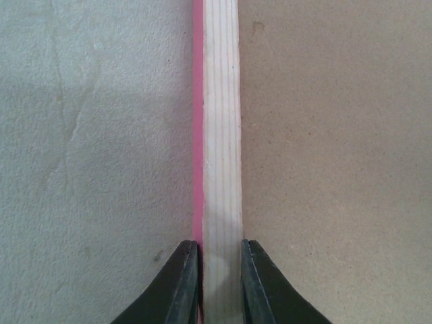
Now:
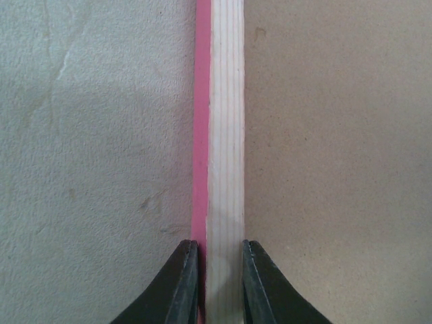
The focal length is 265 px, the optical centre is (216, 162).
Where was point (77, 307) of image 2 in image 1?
out of view
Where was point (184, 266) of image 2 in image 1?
on the gripper
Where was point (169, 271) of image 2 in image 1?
on the gripper
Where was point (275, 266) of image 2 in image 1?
on the gripper
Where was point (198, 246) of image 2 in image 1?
on the gripper
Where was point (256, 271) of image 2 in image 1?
on the gripper
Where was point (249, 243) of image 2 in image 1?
on the gripper
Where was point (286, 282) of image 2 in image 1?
on the gripper
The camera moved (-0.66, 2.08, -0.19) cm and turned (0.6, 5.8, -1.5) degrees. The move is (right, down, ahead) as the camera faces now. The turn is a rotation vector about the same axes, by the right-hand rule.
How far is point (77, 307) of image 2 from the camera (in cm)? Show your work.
In image 1: out of view, so can't triangulate
Estimated depth ≈ 8.7 cm
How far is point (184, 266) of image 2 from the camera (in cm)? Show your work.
In image 1: it moves with the camera, so can't triangulate
Estimated depth ≈ 7.1 cm
